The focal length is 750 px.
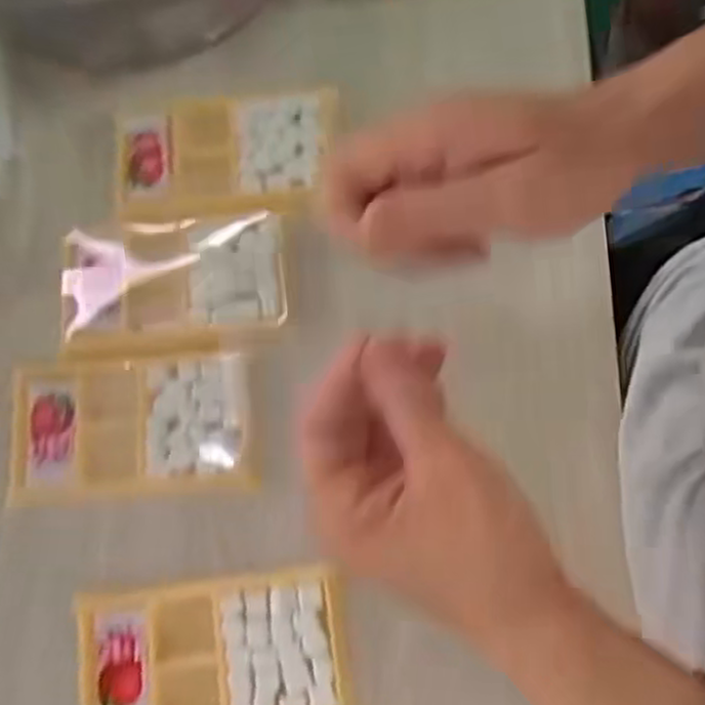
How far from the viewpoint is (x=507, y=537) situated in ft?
0.813

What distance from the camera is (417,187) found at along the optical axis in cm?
25.8

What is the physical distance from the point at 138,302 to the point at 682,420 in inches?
11.62

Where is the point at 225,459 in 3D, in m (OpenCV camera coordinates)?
(-0.067, 0.057, 0.399)

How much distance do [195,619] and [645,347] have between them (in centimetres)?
27.2

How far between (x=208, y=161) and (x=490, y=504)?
291 mm

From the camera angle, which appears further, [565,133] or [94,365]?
[94,365]

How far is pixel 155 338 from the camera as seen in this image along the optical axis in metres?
0.428

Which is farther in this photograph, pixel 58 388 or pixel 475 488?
pixel 58 388

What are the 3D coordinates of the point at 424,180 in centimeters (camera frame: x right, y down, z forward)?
(2.5, -5.9, 25.8)

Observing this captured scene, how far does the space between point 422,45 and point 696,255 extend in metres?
0.221

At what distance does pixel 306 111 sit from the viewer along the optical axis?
0.455 metres

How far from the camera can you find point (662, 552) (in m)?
0.346

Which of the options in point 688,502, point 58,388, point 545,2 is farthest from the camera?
point 545,2

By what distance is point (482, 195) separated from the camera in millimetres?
256

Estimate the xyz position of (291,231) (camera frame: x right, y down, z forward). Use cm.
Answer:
(-3.5, -7.0, 43.3)

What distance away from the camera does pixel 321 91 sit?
0.465 metres

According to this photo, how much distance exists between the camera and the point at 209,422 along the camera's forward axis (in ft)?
1.326

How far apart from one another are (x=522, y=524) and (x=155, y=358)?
246 millimetres

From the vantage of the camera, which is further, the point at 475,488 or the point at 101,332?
the point at 101,332

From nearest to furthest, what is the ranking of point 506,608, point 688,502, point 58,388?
point 506,608 → point 688,502 → point 58,388

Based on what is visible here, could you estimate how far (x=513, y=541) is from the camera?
24.8cm

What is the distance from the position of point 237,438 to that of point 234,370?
0.123 feet
